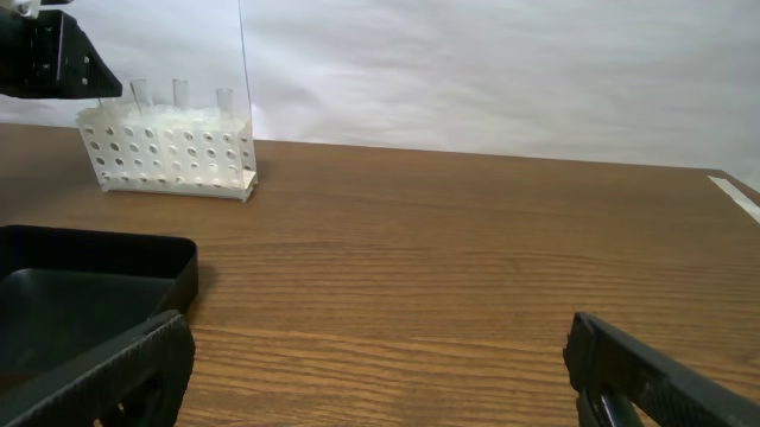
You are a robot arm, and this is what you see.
**Should the camera swing left or right to carry the white perforated rack at 172,150 away from the centre of the view?**
Right

**Suppose the arm on whichever side of the frame is closer handles the black rectangular plastic tray at 88,280. Is that the right-side arm?**
No

